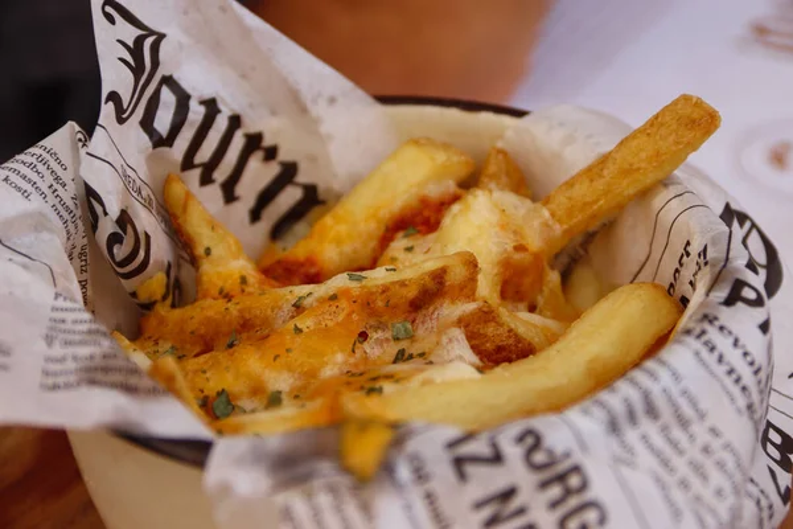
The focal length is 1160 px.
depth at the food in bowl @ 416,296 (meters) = 0.235
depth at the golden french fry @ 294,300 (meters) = 0.243
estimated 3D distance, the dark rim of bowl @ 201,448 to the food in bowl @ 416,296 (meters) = 0.062
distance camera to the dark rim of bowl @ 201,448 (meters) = 0.190
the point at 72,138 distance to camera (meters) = 0.264
